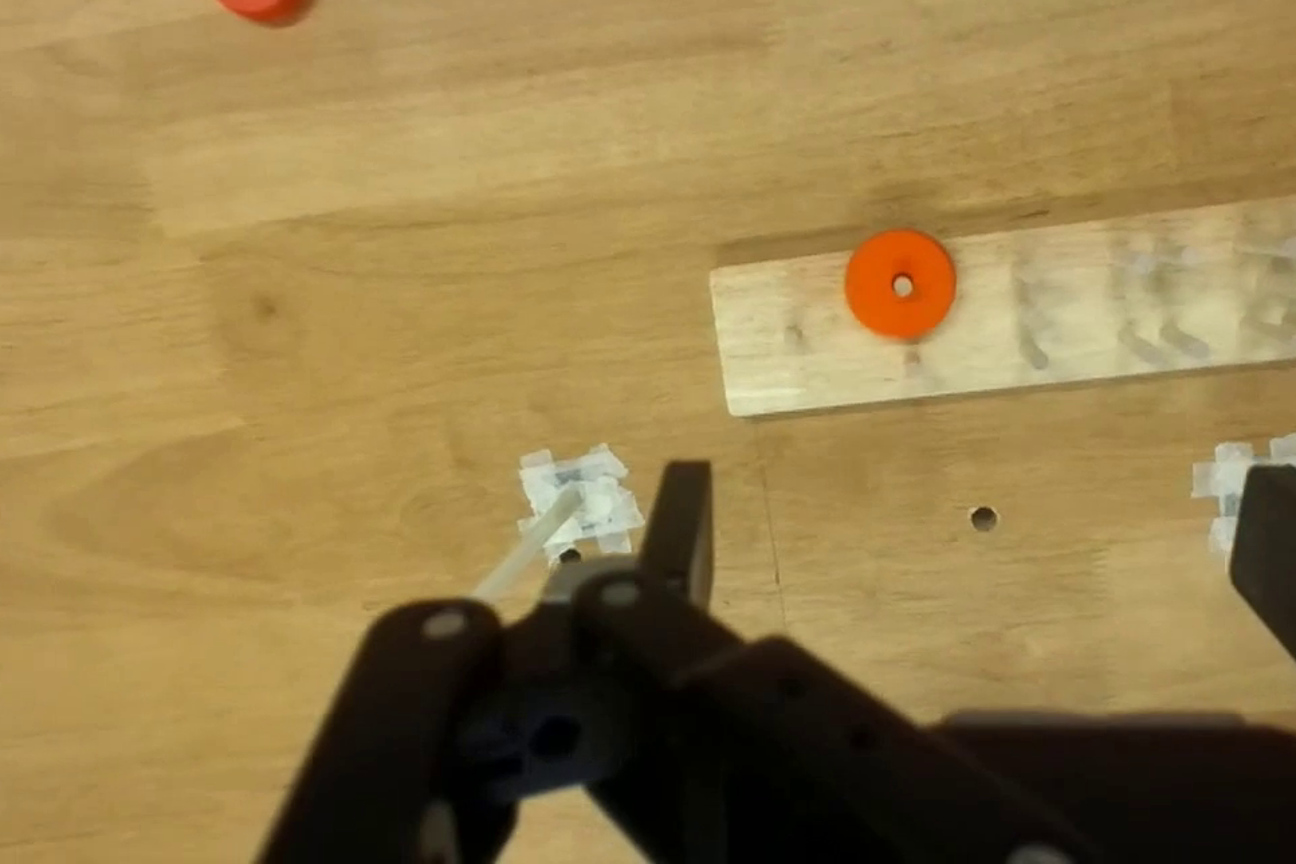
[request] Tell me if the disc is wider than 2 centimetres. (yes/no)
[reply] Yes
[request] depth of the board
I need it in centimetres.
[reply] Relative to the camera, the board sits at a depth of 35.2 centimetres.
